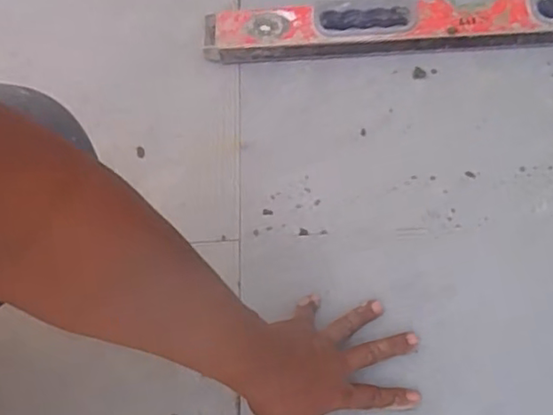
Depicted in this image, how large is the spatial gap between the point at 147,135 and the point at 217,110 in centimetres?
8.1

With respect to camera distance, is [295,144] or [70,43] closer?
[295,144]

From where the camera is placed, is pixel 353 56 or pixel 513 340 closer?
pixel 513 340

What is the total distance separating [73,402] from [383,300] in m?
0.30

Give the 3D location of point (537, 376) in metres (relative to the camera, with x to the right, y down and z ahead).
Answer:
(0.237, 0.153, 0.526)

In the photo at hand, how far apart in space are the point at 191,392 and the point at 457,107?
404 millimetres

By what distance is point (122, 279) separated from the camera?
0.31 m

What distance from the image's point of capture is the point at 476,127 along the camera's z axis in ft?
2.12

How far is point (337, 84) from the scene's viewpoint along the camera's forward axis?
68.6 centimetres

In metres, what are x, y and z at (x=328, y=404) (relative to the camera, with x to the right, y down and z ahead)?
(0.043, 0.161, 0.480)

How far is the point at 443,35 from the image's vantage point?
2.233ft

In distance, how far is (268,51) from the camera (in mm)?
695

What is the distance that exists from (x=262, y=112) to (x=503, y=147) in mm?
259

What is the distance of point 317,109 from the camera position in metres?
0.68

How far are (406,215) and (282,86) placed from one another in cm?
20.5

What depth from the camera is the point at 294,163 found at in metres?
0.64

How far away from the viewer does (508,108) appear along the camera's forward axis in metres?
0.66

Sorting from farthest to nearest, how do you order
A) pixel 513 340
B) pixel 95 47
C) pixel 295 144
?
1. pixel 95 47
2. pixel 295 144
3. pixel 513 340

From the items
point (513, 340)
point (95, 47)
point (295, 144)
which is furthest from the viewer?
point (95, 47)

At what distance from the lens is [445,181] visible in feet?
2.04

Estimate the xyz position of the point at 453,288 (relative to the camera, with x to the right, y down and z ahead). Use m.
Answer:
(0.169, 0.077, 0.568)

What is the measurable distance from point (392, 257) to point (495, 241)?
0.342 ft
